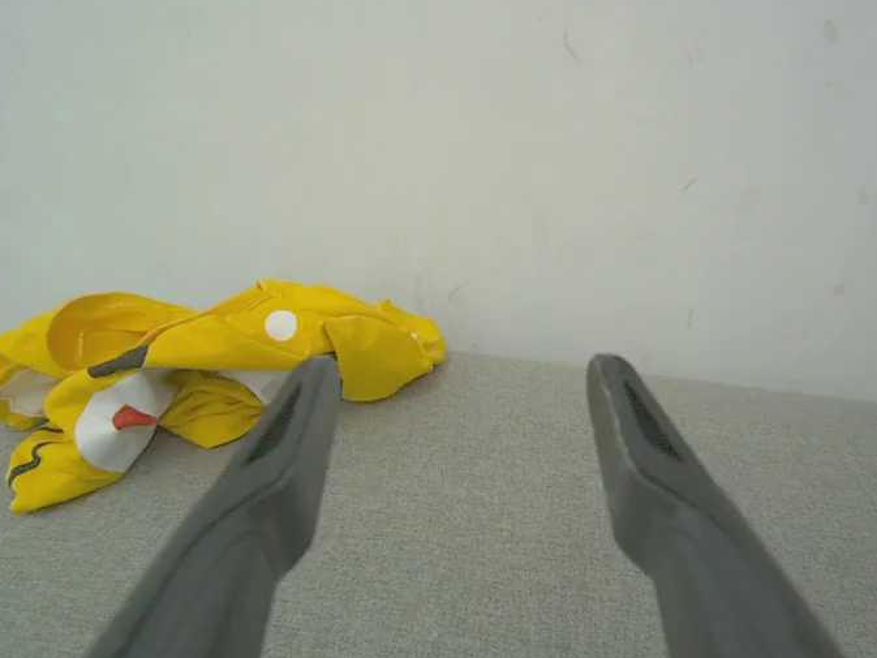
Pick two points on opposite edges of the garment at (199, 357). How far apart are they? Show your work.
Actual size ≈ 22.3 cm
Edges: (2, 421), (366, 304)
Apparent size = sqrt((366 - 2)^2 + (421 - 304)^2) = 382 px
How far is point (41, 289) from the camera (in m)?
0.709
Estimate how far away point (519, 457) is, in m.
0.370
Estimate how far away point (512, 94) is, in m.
0.553
